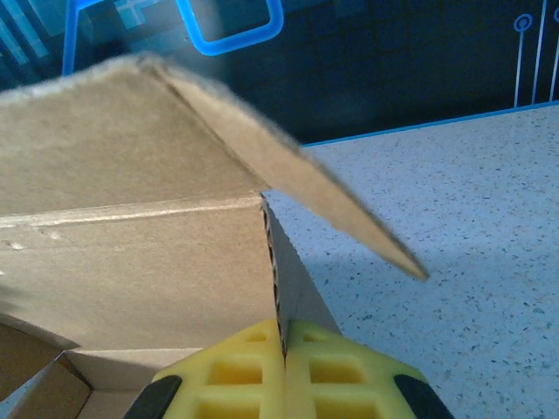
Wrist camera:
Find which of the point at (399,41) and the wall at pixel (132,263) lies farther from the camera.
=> the point at (399,41)
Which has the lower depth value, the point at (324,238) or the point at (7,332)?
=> the point at (7,332)
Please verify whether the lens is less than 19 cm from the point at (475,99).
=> no
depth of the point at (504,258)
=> roughly 24.1 cm
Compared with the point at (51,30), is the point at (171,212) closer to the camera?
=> yes
